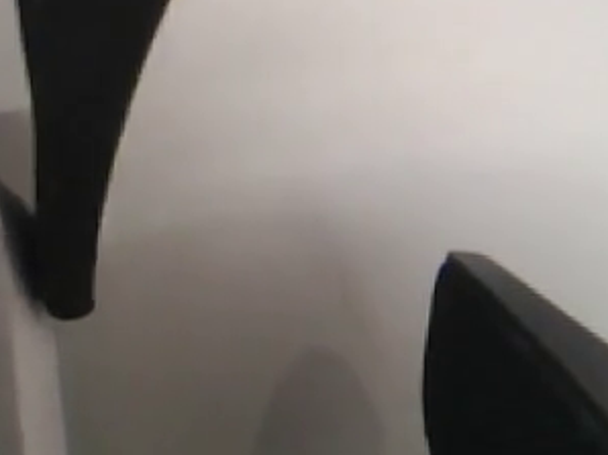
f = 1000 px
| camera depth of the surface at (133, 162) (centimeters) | 16.0 |
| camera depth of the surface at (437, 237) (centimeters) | 15.7 |
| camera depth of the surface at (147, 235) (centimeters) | 15.7 |
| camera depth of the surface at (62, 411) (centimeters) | 15.0 |
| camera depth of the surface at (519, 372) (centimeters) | 9.9 |
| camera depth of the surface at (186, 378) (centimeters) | 15.1 |
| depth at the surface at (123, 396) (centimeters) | 15.1 |
